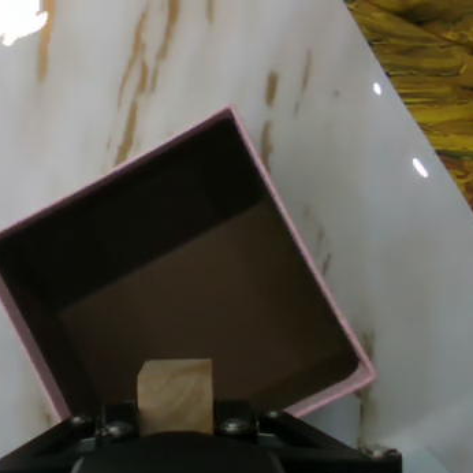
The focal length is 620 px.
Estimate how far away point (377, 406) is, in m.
0.354
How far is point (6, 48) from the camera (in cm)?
36.9
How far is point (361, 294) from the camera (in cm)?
35.5
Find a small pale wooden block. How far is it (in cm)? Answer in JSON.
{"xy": [175, 382], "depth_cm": 14.5}
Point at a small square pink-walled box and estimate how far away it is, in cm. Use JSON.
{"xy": [157, 268], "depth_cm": 36.0}
